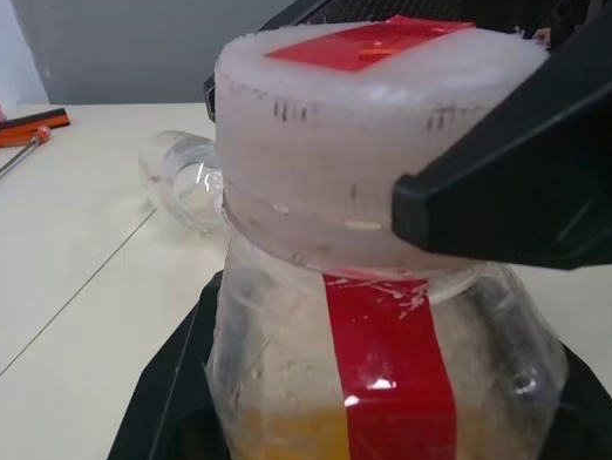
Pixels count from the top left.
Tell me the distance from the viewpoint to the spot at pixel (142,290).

308 millimeters.

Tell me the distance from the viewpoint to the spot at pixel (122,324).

282 millimeters.

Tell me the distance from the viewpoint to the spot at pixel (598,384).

65 millimeters.

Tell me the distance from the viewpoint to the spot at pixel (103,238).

366 millimeters.

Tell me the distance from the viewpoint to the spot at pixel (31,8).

690 millimeters.

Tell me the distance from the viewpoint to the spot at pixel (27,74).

723 millimeters.

